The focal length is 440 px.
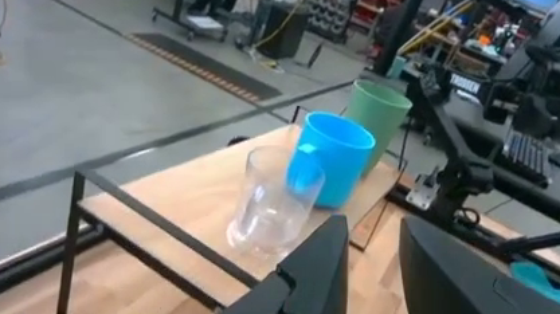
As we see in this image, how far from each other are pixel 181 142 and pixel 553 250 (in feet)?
6.769

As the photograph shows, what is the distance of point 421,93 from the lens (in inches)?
47.26

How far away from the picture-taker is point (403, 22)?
1.253m

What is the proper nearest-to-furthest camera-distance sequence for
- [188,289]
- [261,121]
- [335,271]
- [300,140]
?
[335,271], [188,289], [300,140], [261,121]

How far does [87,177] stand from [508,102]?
0.626 meters

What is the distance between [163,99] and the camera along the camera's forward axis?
295.3cm

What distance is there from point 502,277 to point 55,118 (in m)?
2.614

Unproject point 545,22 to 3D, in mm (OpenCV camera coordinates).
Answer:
(773, -395, 1176)

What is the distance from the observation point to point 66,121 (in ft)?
7.897

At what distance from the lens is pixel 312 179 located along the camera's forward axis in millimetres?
467

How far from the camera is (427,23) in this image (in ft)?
4.544

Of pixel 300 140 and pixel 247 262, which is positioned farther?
pixel 300 140

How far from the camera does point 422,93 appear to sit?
119.4 centimetres

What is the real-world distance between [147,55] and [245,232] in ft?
11.136

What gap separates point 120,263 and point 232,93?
9.653 ft

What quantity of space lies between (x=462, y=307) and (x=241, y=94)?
3.432 metres

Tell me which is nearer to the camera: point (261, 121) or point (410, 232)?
point (410, 232)

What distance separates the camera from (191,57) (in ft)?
12.495

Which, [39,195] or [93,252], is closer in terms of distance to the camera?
[93,252]

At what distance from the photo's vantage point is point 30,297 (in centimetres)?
49.0

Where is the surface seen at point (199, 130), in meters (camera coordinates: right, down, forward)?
(-0.483, -0.160, 2.747)

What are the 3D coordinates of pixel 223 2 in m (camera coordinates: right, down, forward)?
(-0.589, -1.660, 4.763)

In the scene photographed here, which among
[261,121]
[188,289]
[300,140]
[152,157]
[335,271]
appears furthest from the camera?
[261,121]
